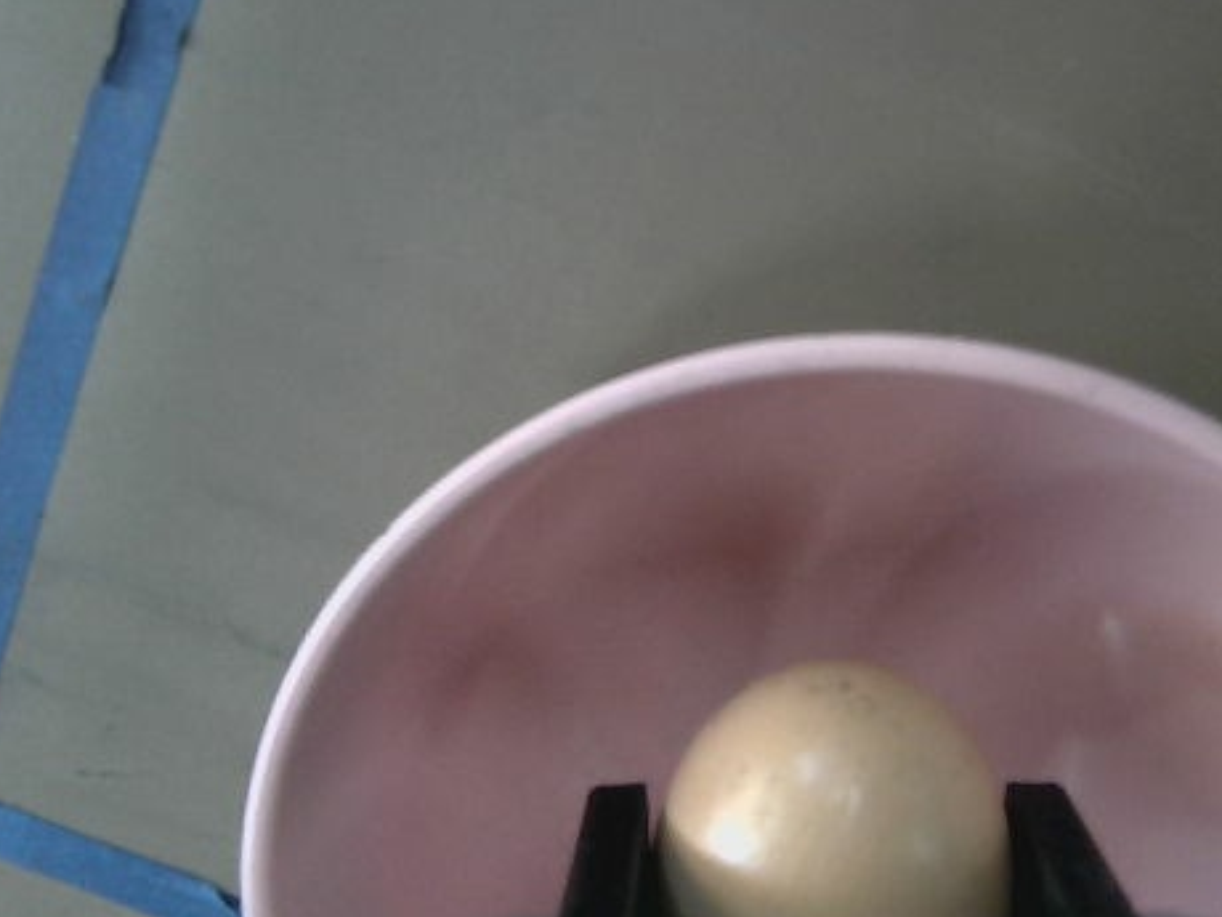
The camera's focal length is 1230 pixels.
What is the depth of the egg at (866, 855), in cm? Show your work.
Actual span ≈ 4.0 cm
Edge pixels: (660, 855), (1008, 855)
Apparent span = 1008 - 660 = 348 px
Depth = focal length * actual span / apparent span = 1230 * 4.0 / 348 = 14.1 cm
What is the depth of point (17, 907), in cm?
20.3
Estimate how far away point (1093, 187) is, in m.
0.164
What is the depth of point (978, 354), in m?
0.113
